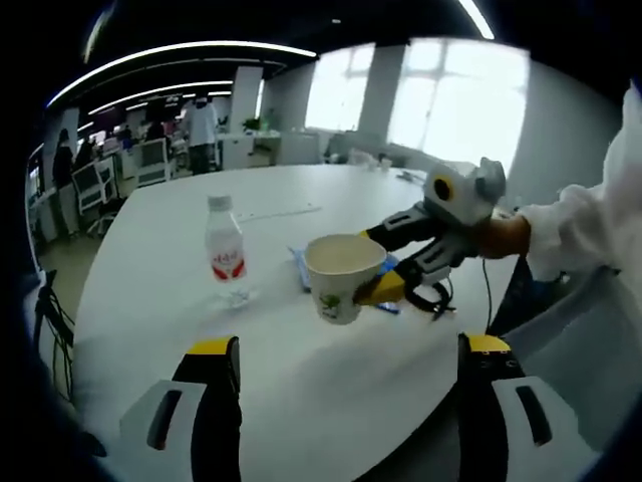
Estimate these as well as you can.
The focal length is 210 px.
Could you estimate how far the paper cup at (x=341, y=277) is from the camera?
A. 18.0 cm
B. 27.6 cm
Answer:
A
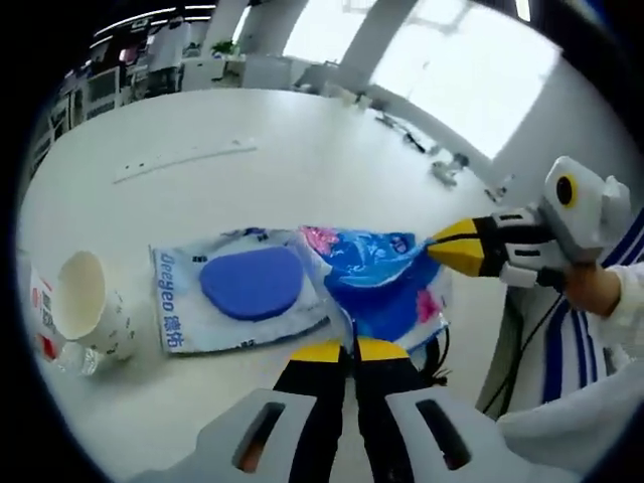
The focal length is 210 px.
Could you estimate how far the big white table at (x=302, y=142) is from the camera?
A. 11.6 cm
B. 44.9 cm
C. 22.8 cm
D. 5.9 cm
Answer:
B
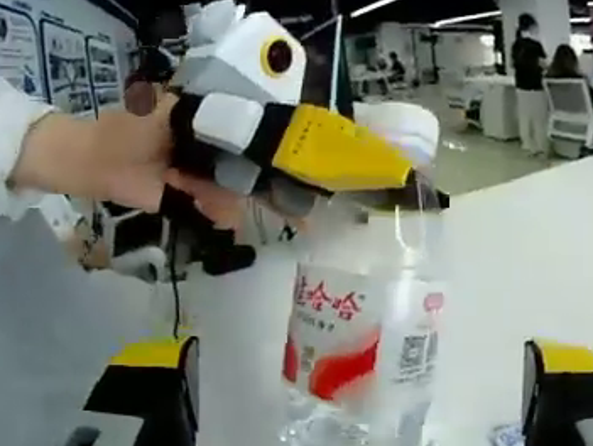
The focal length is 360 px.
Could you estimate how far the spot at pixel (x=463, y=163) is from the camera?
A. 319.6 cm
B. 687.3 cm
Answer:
A
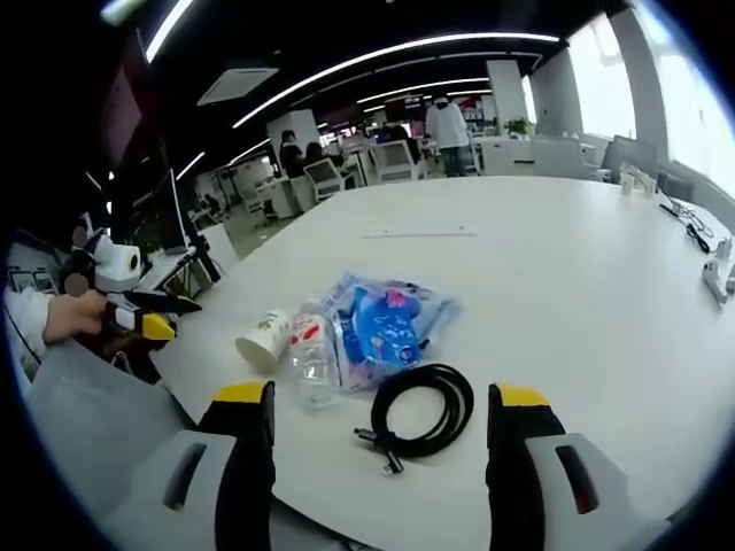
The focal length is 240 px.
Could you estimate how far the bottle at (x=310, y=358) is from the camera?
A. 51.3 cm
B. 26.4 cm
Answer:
B
